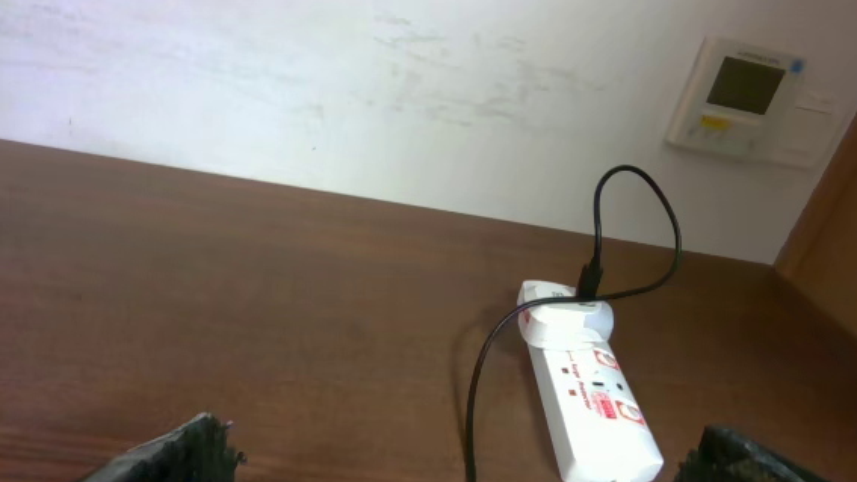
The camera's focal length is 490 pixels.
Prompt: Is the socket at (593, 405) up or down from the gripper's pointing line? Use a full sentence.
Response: In the gripper's frame, the vertical direction toward the socket at (593, 405) is down.

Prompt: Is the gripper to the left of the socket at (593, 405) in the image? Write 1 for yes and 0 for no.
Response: 1

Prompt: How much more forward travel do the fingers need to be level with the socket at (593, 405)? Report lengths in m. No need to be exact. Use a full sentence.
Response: To be level with the socket at (593, 405), the gripper must still advance 0.19 meters.

